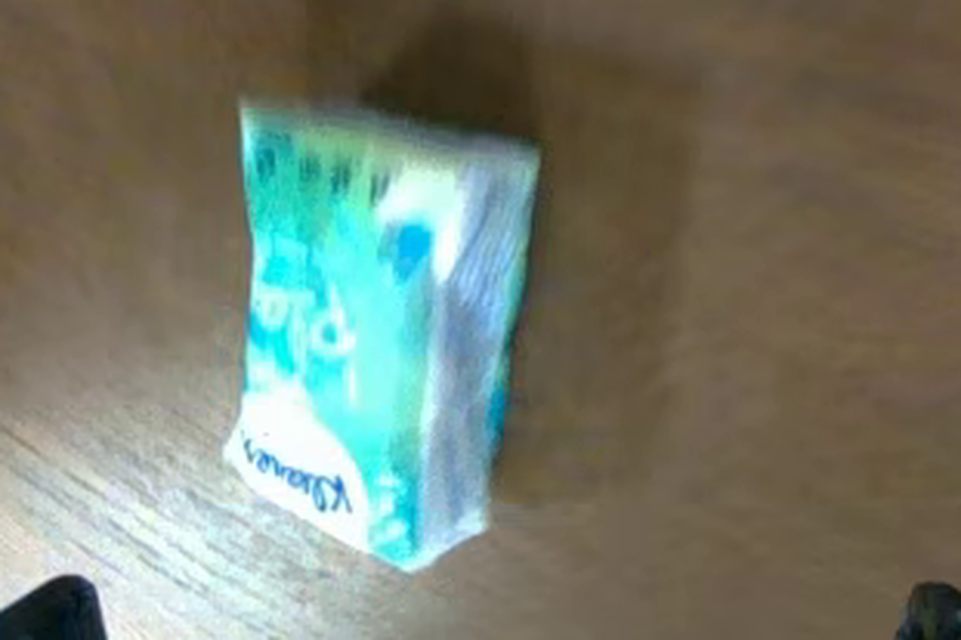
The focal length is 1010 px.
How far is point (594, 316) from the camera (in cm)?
17.7
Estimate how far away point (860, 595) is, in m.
0.158
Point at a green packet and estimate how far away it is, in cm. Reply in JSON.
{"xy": [390, 202], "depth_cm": 15.6}
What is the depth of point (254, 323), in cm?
17.2
